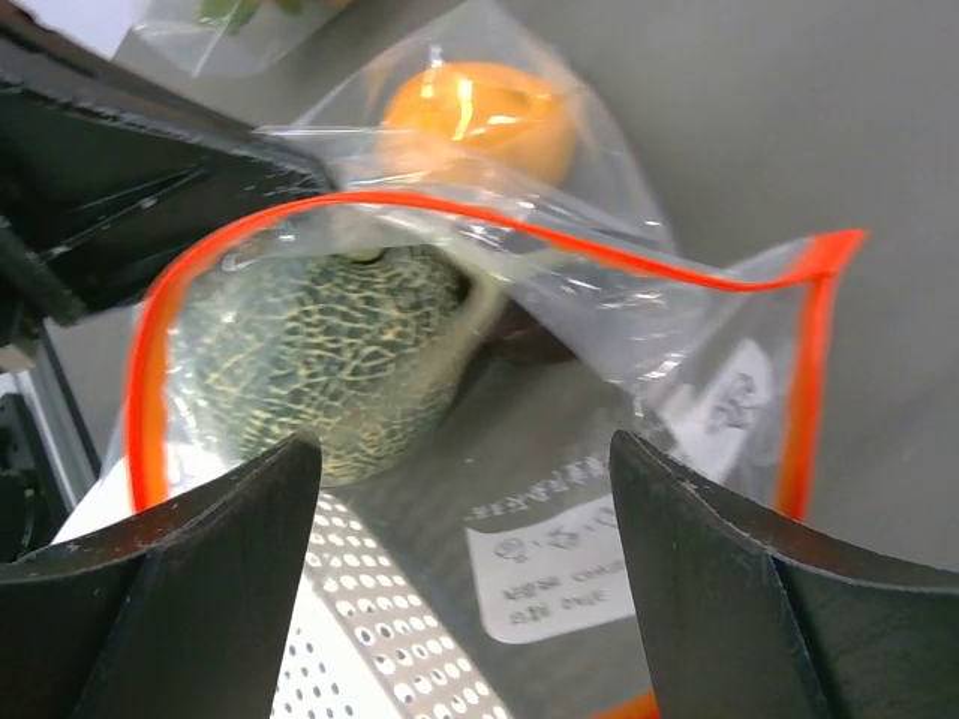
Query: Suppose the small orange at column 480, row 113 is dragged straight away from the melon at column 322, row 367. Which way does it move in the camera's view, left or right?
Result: right
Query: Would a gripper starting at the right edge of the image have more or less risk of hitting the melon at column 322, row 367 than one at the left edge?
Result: less
